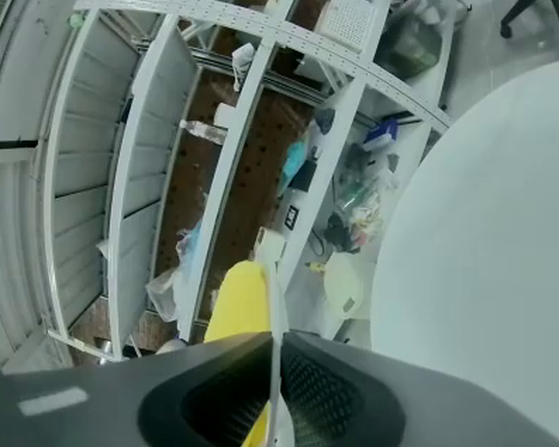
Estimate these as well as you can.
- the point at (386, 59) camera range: 928 mm
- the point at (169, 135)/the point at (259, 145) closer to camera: The point at (169, 135)
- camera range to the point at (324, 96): 1277 mm
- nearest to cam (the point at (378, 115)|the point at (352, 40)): The point at (352, 40)
